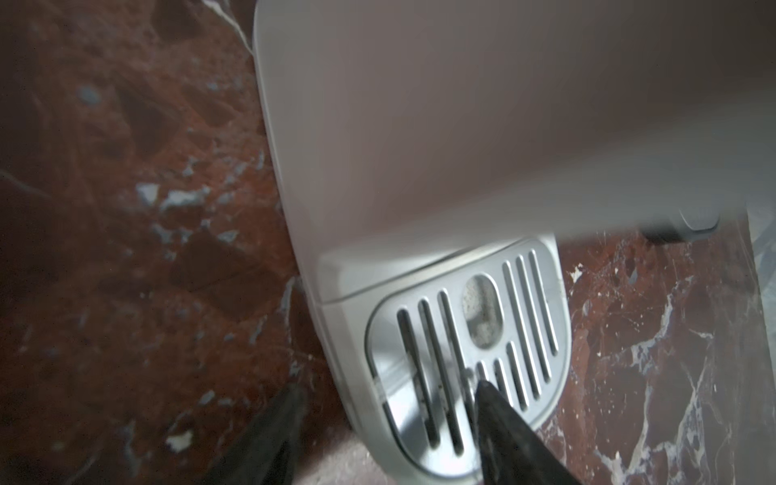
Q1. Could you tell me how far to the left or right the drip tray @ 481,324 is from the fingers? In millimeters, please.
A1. Close to 38 mm to the right.

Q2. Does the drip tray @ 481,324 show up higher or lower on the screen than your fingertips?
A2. In the image, the drip tray @ 481,324 appears higher than the fingertips.

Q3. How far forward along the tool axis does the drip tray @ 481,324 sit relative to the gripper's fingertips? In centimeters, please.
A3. Approx. 2.2 cm.

